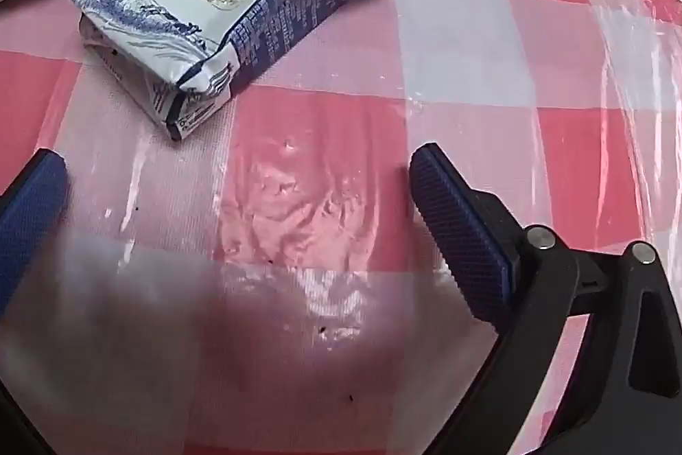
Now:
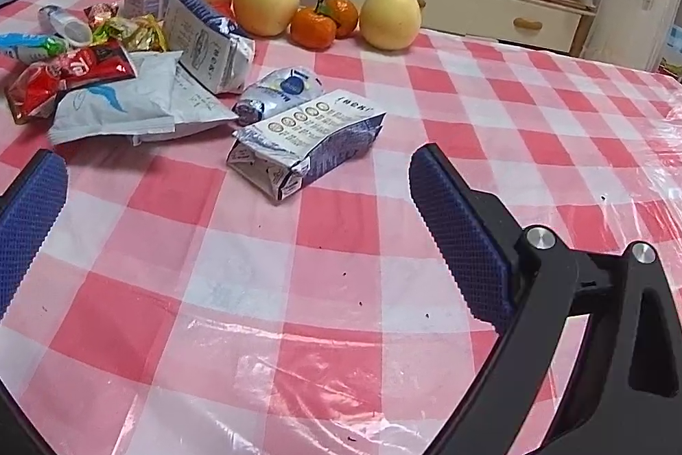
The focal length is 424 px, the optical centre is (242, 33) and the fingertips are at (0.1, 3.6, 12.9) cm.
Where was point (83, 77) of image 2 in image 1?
out of view
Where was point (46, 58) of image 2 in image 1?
out of view
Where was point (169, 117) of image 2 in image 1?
out of view
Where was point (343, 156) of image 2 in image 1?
[331, 1]
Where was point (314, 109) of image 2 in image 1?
out of view
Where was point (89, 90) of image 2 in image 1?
out of view
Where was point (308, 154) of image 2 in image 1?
[233, 29]
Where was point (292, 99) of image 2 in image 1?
out of view
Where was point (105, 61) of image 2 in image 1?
out of view
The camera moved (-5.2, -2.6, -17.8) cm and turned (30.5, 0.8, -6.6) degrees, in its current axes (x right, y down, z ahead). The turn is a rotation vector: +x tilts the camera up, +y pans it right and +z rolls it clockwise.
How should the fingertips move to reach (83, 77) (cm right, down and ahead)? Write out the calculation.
Same point in image 1: out of view, so can't triangulate
Depth ≈ 30.4 cm
Right of the camera ≈ -12.1 cm
Down from the camera ≈ 3.4 cm
Offset = (right, down, depth) − fingertips = (-12.1, 3.4, 30.4) − (0.1, 3.6, 12.9) = (-12.2, -0.2, 17.5) cm
Is that point where the fingertips would close? no
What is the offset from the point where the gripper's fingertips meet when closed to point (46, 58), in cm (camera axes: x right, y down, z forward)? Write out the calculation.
Same point in image 1: out of view, so can't triangulate
Depth ≈ 32.8 cm
Right of the camera ≈ -16.5 cm
Down from the camera ≈ 2.1 cm
Offset = (right, down, depth) − fingertips = (-16.5, 2.1, 32.8) − (0.1, 3.6, 12.9) = (-16.6, -1.5, 19.9) cm
Is that point where the fingertips would close? no
